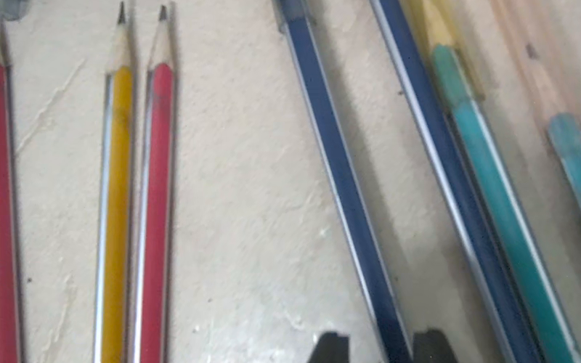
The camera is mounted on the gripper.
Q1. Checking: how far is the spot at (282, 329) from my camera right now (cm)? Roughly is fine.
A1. 13cm.

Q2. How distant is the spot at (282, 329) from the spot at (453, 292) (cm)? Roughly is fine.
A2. 4cm.

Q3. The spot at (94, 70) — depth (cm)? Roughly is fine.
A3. 15cm.

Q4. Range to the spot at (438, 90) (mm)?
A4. 109mm.

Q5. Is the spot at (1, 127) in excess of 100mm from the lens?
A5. Yes.

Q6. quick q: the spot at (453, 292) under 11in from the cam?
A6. Yes.

